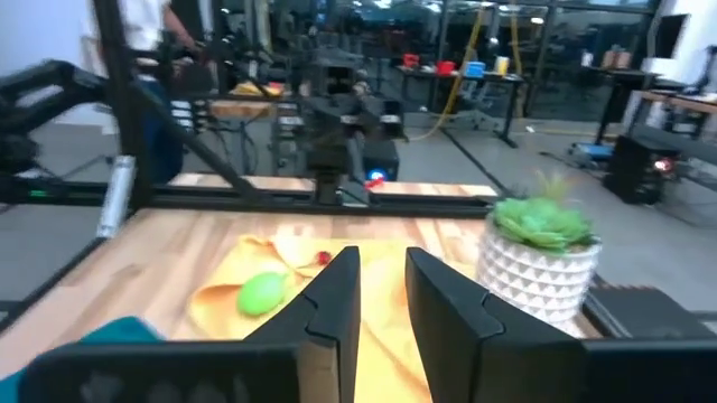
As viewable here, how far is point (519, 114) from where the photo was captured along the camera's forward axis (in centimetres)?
460.8

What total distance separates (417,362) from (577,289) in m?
0.209

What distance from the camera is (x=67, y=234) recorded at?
2.025ft

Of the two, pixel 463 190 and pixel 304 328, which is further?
pixel 463 190

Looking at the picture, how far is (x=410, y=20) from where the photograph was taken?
4.207m

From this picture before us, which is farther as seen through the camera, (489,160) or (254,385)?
(489,160)

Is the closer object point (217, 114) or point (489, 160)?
point (217, 114)

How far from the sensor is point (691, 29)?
10.537 ft

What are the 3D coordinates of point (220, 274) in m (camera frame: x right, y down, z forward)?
(-0.191, 0.104, 0.511)

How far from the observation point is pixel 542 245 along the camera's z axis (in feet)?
1.330

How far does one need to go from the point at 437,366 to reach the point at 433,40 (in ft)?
15.454

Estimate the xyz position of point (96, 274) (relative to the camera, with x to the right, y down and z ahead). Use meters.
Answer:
(-0.376, 0.107, 0.524)

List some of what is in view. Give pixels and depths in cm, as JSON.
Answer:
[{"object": "potted green plant", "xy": [538, 252], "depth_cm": 40.4}]

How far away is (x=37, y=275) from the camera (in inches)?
20.31

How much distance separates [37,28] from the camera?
125.01 inches

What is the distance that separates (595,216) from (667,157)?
2.709ft

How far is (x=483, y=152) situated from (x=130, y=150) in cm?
390.8

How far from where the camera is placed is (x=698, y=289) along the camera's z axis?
2.085 meters
